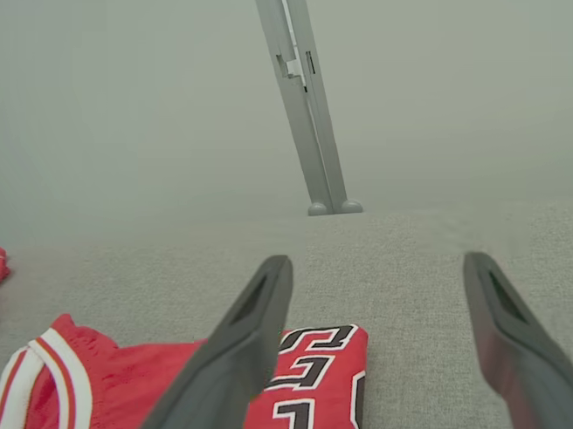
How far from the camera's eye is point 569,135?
0.60m

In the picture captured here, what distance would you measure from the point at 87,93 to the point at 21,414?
2.391 ft

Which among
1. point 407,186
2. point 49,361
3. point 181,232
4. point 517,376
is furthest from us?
point 407,186

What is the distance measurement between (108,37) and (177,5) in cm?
15.1

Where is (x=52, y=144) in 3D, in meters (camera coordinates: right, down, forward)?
(-0.469, -0.143, 0.970)

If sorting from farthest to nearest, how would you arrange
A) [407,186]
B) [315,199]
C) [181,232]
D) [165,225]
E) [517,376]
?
1. [165,225]
2. [315,199]
3. [407,186]
4. [181,232]
5. [517,376]

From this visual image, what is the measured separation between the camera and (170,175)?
906mm

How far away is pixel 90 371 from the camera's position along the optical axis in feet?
0.91

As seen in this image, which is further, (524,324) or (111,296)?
(111,296)

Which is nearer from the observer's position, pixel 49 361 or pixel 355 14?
pixel 49 361

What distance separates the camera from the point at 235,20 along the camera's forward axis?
0.71 m

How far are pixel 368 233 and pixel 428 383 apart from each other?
19.8 centimetres

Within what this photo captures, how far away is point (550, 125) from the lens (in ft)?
1.98

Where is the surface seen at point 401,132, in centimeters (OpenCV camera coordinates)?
(19.0, -13.5, 69.5)

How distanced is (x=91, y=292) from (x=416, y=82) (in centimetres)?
51.8

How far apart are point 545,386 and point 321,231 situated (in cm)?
38.0

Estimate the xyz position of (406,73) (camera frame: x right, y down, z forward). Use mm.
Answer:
(185, -217, 649)

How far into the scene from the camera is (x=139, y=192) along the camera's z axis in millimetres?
955

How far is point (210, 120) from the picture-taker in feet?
2.67

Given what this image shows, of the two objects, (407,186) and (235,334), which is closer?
(235,334)

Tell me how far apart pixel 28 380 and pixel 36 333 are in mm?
134

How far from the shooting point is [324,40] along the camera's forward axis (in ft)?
2.21

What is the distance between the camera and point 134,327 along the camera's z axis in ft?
1.21
